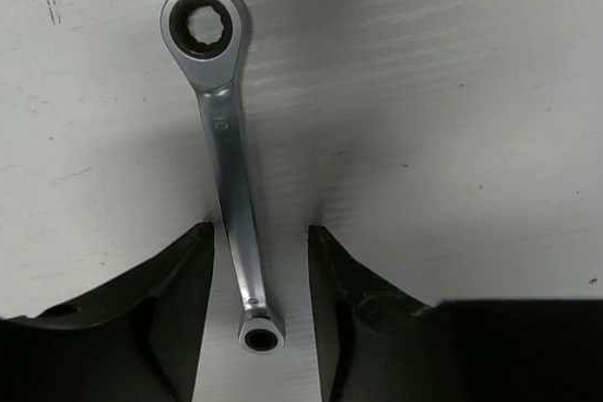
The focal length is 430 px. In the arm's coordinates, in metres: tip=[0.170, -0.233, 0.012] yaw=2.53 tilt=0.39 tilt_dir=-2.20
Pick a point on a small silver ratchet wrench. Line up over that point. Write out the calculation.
Small silver ratchet wrench: at (223, 139)
Spot straight below the gripper: (259, 234)
Gap right in the picture ≈ -0.009 m
Gap up in the picture ≈ 0.037 m
Picture right, in the arm's axes = (cos(yaw), sin(yaw)) = (cos(2.53), sin(2.53)) = (-0.819, 0.574)
Picture up, in the arm's axes = (-sin(yaw), cos(yaw)) = (-0.574, -0.819)
Move = gap right · picture right + gap up · picture up = -0.009 · (-0.819, 0.574) + 0.037 · (-0.574, -0.819) = (-0.014, -0.035) m
Target = tip + move = (0.170, -0.233) + (-0.014, -0.035) = (0.156, -0.268) m
Distance to move = √((-0.014)² + (-0.035)²) = 0.038 m
Lined up to begin with (within 0.02 m)? 0.038 ≥ 0.02, so no
